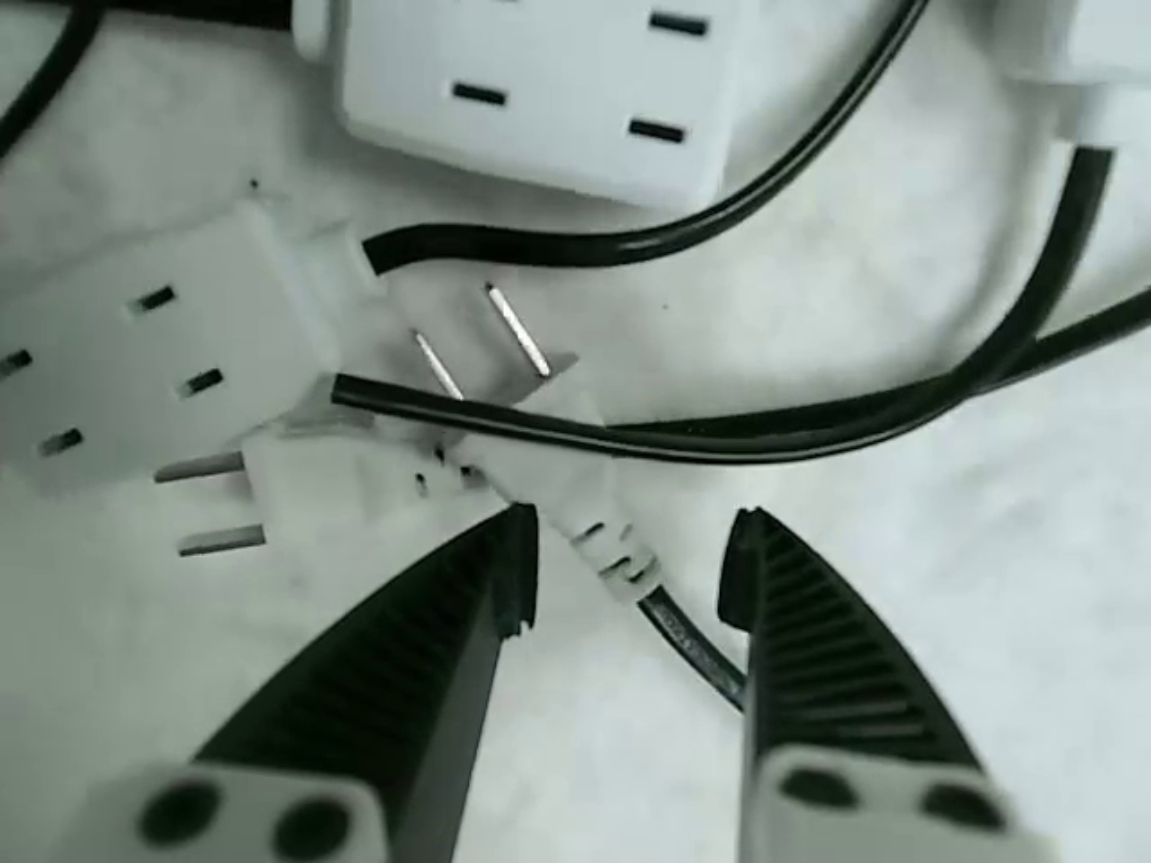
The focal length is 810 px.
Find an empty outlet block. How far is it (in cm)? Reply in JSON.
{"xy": [540, 72], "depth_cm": 9.9}
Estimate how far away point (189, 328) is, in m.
0.110
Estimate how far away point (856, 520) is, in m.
0.139
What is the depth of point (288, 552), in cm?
14.1
